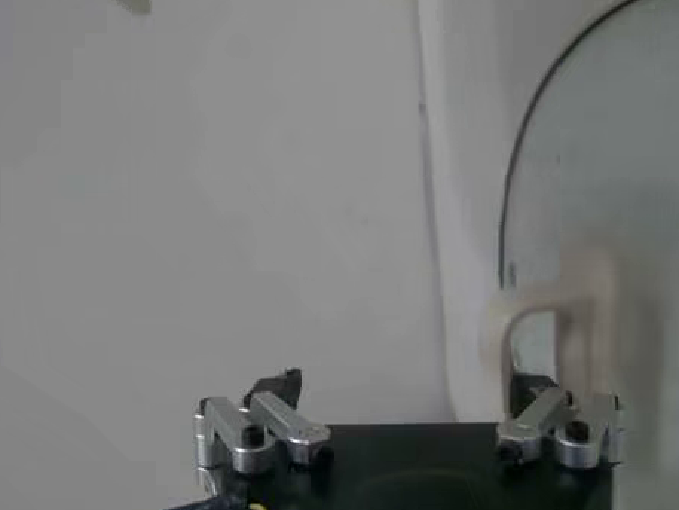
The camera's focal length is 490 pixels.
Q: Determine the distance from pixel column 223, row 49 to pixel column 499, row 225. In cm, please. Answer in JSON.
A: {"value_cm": 30.8}
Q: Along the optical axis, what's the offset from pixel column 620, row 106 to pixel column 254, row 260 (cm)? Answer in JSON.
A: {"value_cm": 32.0}
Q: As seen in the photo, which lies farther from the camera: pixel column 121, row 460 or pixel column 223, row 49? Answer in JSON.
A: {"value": "pixel column 121, row 460"}
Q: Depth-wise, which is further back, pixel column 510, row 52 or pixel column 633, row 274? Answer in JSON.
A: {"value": "pixel column 510, row 52"}
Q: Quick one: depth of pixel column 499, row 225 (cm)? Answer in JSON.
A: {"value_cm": 33.8}
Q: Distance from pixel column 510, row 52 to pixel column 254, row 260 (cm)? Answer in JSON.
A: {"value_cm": 32.1}
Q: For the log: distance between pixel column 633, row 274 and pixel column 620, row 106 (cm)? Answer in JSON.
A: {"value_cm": 7.0}
